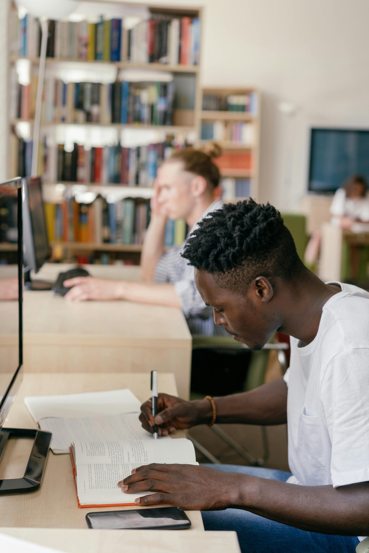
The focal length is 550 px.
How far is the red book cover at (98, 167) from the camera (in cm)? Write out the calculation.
Edges: (98, 147), (97, 183)
Physical size ≈ 22.0 cm
Size in pixels = sqrt((98 - 97)^2 + (183 - 147)^2) = 36 px
Depth = focal length * physical size / size in pixels = 550 * 22.0 / 36 = 336.1 cm
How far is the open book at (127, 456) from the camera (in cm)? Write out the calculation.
Edges: (74, 471), (198, 463)
Physical size ≈ 21.2 cm
Size in pixels = sqrt((198 - 74)^2 + (471 - 463)^2) = 124 px
Depth = focal length * physical size / size in pixels = 550 * 21.2 / 124 = 94.0 cm
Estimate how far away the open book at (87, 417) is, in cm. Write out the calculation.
Edges: (30, 414), (140, 405)
Physical size ≈ 23.0 cm
Size in pixels = sqrt((140 - 30)^2 + (414 - 405)^2) = 110 px
Depth = focal length * physical size / size in pixels = 550 * 23.0 / 110 = 115.0 cm
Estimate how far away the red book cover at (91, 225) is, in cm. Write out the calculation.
Edges: (90, 204), (91, 243)
Physical size ≈ 23.8 cm
Size in pixels = sqrt((91 - 90)^2 + (243 - 204)^2) = 39 px
Depth = focal length * physical size / size in pixels = 550 * 23.8 / 39 = 335.6 cm
